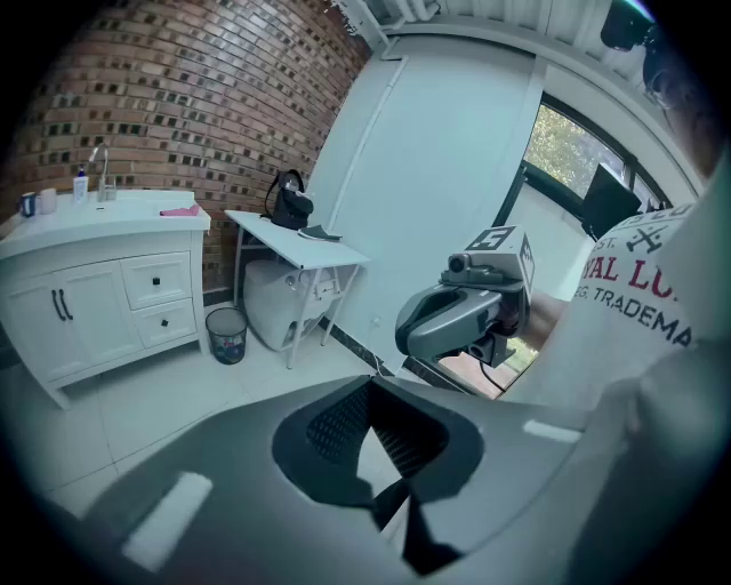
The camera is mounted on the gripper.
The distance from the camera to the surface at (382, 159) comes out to 110.4 centimeters.
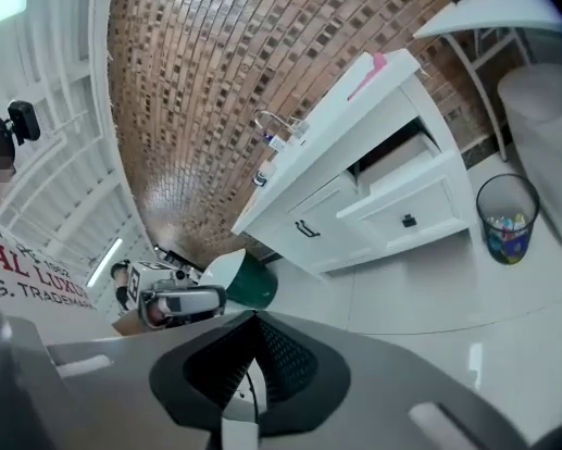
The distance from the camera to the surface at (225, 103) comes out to 90.0 centimeters.
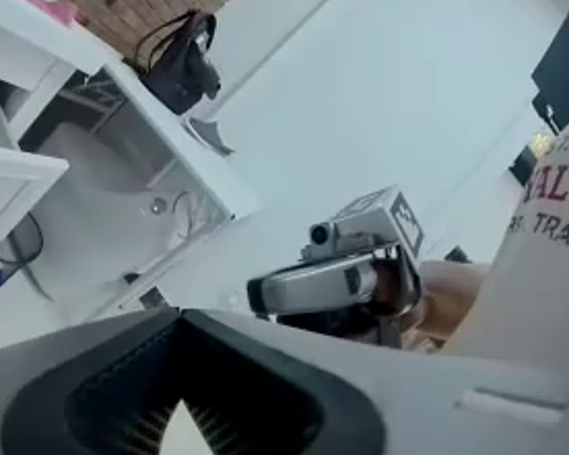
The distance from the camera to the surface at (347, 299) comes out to 23.3 centimeters.
